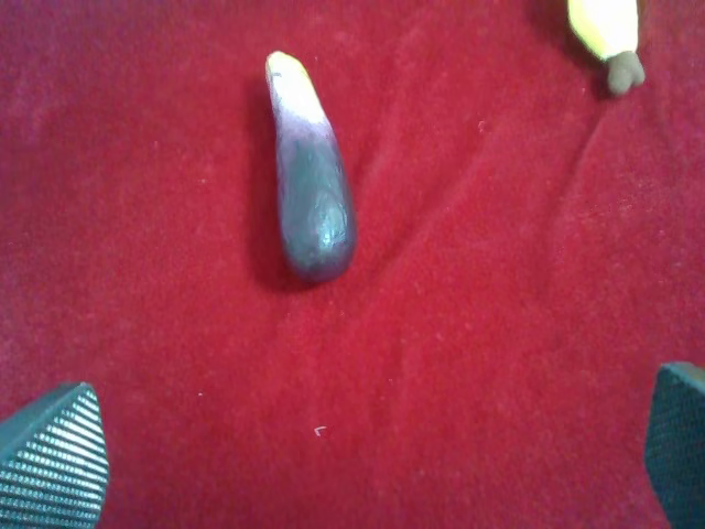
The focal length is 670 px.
| end effector to the eggplant at 314,201 axial | 24 centimeters |
| the banana at 606,24 lateral offset from the fingertips | 16 centimeters right |
| Cam-frame end effector up/down to face the banana at 606,24 | up |
